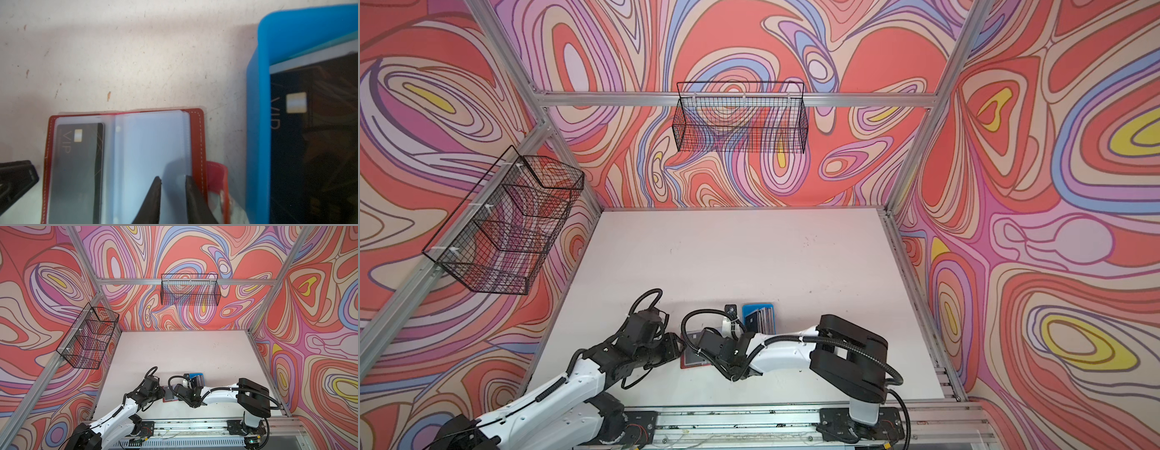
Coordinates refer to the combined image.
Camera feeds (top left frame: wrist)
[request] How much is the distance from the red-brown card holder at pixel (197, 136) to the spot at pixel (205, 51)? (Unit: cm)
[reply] Around 7.2 centimeters.
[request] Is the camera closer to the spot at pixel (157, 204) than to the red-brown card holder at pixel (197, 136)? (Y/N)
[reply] Y.
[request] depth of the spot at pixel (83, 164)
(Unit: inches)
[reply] It's roughly 4.6 inches from the lens.
